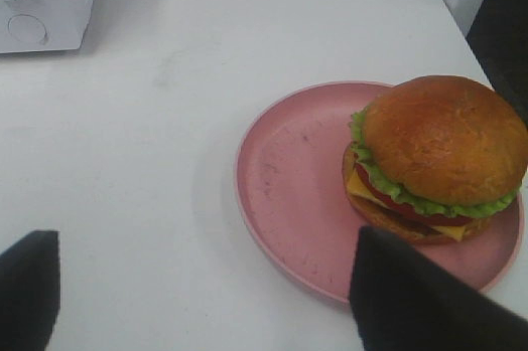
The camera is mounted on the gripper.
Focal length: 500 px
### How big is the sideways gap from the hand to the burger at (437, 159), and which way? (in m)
0.144 metres right.

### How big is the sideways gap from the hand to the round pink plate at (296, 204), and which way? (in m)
0.078 metres right.

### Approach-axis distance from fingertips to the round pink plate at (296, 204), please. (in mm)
253 millimetres.

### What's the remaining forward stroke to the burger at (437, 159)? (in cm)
17.6 centimetres.

